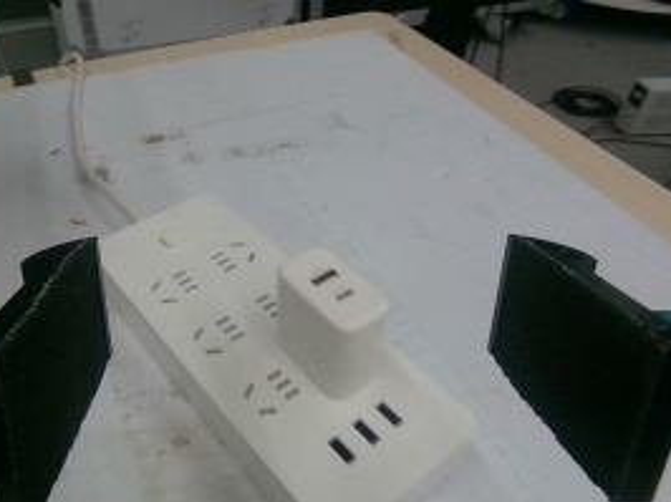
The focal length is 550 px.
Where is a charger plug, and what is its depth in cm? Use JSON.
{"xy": [334, 306], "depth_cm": 21.7}
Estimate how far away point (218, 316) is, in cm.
28.0
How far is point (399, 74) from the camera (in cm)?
53.0
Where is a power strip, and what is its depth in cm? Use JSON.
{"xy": [344, 452], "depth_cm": 22.7}
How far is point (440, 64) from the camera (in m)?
0.564
